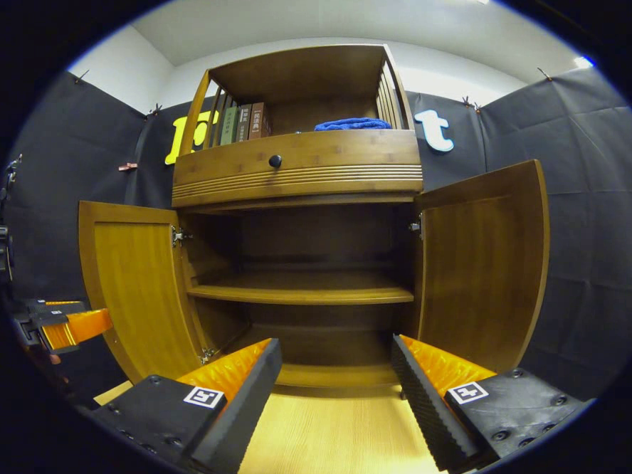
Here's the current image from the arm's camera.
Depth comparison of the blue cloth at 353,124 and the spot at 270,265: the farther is the spot at 270,265.
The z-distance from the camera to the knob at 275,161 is 41.4 centimetres.
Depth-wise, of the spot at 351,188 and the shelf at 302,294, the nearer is the spot at 351,188.
